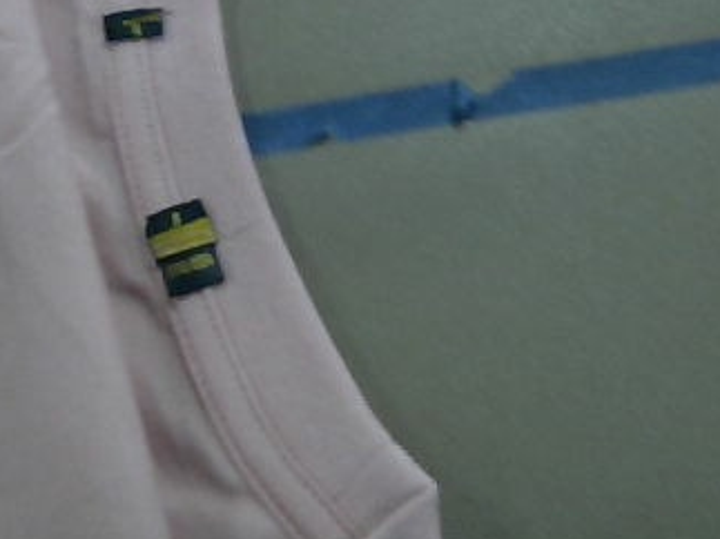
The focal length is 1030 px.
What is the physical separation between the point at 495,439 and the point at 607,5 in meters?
0.097

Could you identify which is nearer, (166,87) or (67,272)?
(67,272)

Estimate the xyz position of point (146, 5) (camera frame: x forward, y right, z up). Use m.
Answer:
(0.216, -0.046, 0.056)

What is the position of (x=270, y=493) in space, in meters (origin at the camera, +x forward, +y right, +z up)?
(0.184, -0.016, -0.039)

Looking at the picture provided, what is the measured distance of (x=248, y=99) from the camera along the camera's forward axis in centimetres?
21.5

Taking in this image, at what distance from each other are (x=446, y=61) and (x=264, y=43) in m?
0.039

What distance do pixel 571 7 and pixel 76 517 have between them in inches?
5.60

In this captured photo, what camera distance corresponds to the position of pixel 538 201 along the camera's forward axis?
8.09 inches

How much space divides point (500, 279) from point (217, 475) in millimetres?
65

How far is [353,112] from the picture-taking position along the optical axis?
213 mm

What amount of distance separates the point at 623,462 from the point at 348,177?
0.075 metres

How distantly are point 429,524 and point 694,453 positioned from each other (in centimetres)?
5.1

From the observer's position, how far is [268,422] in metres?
0.188

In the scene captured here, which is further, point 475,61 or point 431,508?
point 475,61

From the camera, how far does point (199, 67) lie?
0.212 m

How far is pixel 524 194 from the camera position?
0.206m

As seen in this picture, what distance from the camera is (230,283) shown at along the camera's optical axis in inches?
7.80

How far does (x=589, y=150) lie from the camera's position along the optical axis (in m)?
0.209

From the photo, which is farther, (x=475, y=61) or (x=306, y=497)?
(x=475, y=61)

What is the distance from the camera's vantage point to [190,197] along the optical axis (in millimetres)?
203

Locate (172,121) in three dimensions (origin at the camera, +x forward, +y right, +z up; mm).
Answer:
(208, -38, 30)
